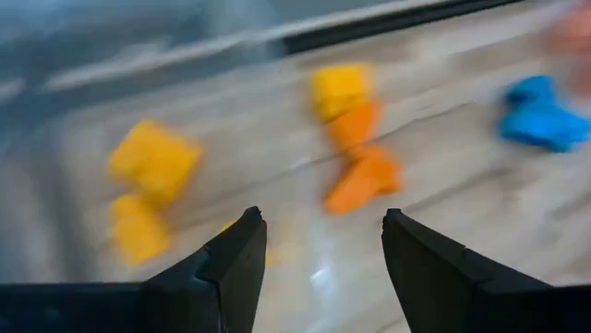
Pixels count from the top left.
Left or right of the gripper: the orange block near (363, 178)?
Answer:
right
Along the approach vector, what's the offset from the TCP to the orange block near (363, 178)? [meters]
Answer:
about 0.218 meters
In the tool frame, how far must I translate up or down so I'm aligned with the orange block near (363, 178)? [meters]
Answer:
down 0.069 meters
